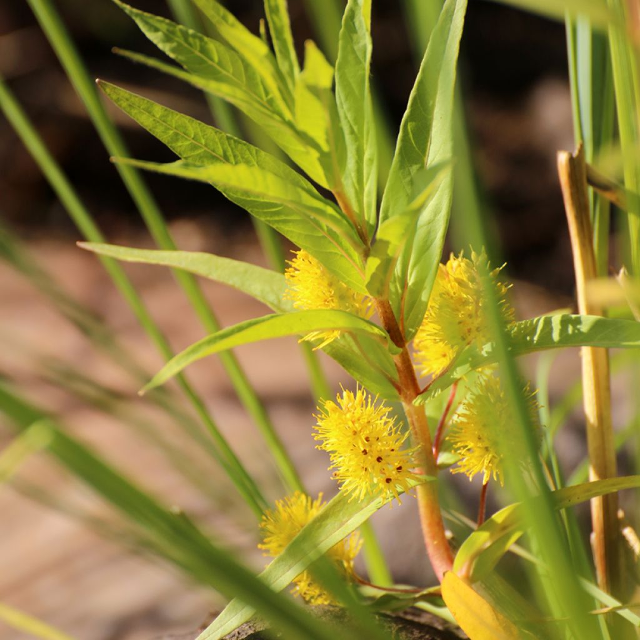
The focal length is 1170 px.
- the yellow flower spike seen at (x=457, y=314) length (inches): 1.4
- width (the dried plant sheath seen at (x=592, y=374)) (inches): 0.3
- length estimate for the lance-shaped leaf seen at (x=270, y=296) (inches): 3.7
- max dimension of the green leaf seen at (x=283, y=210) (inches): 2.7
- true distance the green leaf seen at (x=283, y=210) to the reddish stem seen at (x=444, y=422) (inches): 3.0
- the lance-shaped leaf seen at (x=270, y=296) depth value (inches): 13.1
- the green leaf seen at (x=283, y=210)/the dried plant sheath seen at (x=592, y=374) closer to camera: green leaf
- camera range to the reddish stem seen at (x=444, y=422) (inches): 13.0
